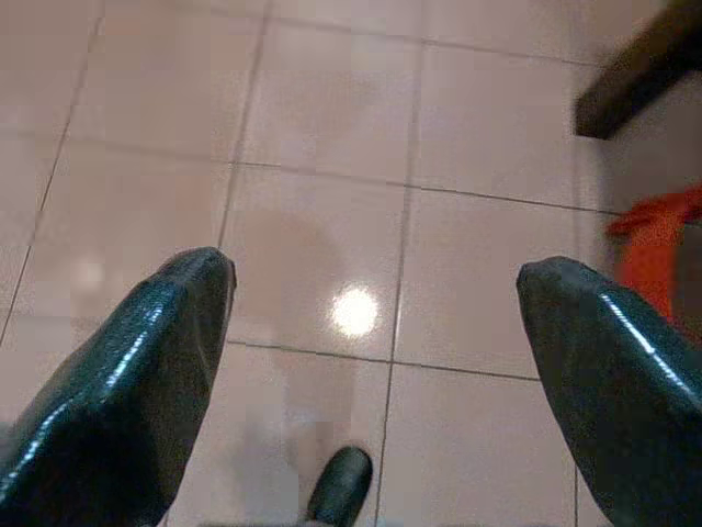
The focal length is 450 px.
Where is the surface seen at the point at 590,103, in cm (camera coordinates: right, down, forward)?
(43.1, -27.5, 79.9)

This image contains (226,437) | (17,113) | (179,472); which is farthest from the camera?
(17,113)

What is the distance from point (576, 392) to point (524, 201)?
0.760 metres

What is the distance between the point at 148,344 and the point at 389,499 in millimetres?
663

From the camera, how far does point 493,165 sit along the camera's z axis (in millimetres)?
794

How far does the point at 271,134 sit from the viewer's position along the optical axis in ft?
2.560

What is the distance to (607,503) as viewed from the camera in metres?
0.073

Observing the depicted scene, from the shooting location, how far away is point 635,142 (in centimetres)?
83.2

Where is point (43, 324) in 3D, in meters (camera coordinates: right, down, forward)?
(-0.463, 0.101, 0.676)

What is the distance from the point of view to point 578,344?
0.252ft

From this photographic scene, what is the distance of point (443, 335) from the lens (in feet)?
2.284

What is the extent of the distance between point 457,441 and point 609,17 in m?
0.848

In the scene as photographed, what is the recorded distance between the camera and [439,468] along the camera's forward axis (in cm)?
64.7

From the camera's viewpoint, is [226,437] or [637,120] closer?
[226,437]

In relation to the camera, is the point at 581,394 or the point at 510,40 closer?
the point at 581,394

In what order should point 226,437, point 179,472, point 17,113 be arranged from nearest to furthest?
point 179,472, point 226,437, point 17,113

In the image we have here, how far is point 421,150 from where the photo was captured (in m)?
0.789

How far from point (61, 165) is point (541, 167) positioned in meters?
0.831

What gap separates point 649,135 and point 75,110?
1047mm

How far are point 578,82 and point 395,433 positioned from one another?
0.718 metres

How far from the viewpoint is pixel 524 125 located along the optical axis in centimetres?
82.1

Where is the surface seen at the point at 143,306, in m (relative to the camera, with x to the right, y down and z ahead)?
(-0.031, 0.007, 0.068)
